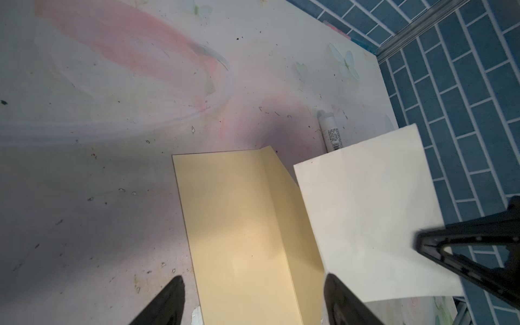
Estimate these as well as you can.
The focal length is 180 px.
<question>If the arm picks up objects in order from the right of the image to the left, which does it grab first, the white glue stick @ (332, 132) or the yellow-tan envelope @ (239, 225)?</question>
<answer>the white glue stick</answer>
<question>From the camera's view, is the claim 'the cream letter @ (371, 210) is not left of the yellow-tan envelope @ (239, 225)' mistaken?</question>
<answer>no</answer>
